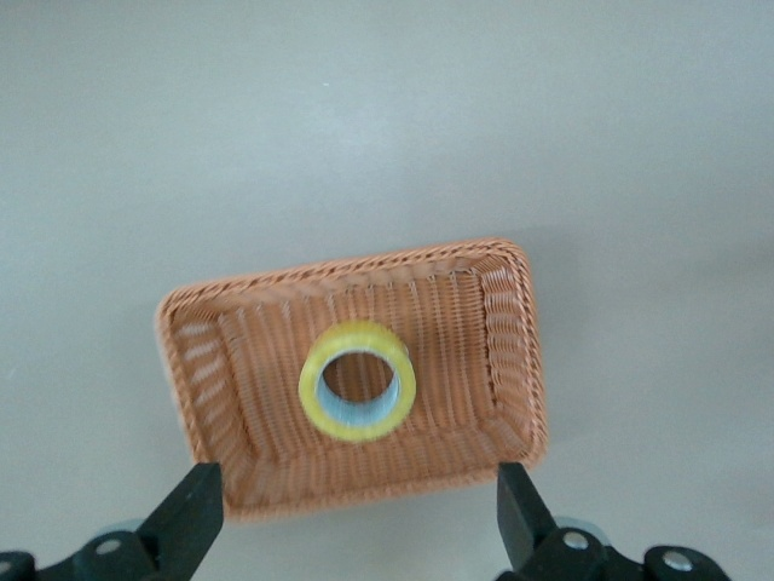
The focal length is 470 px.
how wide would u say the tape at column 340, row 418 is
Tell me briefly.
The width of the tape at column 340, row 418 is 110 mm.

Give me the depth of the tape at column 340, row 418. Tell me briefly.
The depth of the tape at column 340, row 418 is 463 mm.

What would the brown basket at column 237, row 335 measure tip to tip? Tell me briefly.
Judging from the image, the brown basket at column 237, row 335 is about 340 mm long.

